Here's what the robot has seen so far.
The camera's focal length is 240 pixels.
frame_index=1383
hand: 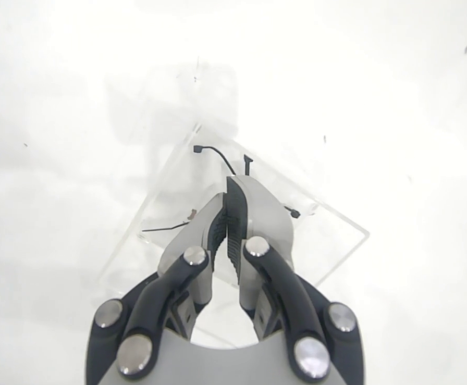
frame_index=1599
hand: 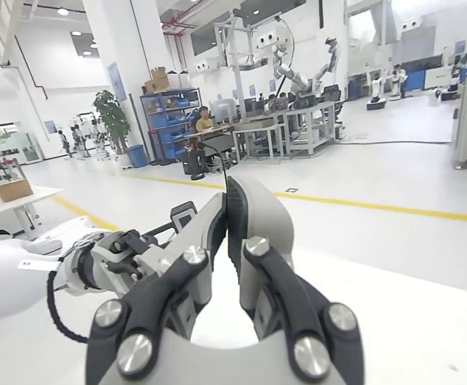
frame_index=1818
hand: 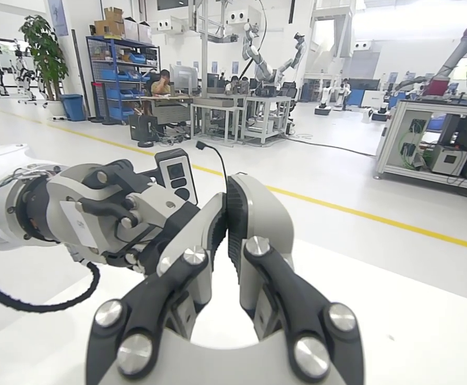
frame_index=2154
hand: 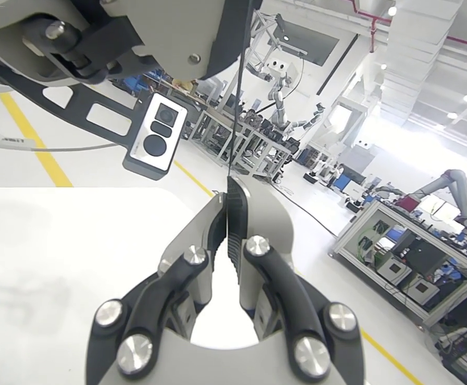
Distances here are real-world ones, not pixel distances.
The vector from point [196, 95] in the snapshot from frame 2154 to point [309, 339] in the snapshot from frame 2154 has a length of 4.42 m.
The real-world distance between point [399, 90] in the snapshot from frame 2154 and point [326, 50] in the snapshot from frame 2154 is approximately 2.10 m.
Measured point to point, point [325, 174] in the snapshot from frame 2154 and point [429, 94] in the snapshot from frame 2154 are 2.99 m apart.
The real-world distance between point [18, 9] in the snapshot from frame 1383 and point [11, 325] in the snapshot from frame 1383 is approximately 0.20 m.
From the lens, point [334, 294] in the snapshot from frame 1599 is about 0.50 m away.
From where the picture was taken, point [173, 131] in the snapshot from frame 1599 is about 5.01 m away.
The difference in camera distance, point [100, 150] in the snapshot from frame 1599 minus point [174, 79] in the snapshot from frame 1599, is 1.92 m.
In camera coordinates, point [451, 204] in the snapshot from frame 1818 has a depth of 2.43 m.
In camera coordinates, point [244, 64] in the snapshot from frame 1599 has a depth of 4.15 m.
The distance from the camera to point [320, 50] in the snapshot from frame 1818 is 5.97 m.
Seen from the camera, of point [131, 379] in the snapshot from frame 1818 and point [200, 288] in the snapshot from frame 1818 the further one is point [200, 288] in the snapshot from frame 1818.
